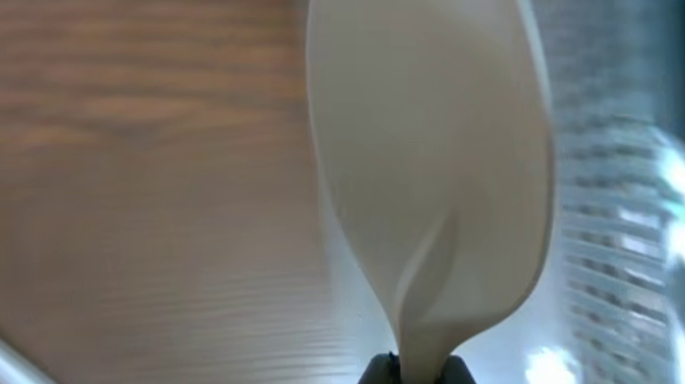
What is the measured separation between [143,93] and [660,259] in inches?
11.32

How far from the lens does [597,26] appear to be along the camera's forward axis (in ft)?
0.870

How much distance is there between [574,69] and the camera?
0.873ft

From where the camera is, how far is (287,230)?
0.277 meters

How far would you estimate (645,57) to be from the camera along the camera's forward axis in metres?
0.265

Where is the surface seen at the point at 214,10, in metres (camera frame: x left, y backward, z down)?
(0.063, -0.275, -0.092)

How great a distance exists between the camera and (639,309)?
272mm

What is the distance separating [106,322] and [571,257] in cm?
24.5

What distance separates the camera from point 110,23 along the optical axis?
276mm

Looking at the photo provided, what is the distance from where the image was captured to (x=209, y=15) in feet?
0.902

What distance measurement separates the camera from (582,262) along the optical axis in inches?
10.70

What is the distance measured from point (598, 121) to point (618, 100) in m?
0.016

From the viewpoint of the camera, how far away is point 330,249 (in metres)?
0.277

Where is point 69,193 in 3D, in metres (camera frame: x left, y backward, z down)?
(0.134, -0.278, 0.001)

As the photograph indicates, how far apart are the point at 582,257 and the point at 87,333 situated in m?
0.261

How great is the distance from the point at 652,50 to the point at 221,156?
0.778 ft

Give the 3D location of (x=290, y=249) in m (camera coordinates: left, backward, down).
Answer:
(0.026, -0.277, 0.030)

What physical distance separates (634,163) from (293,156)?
0.184 metres
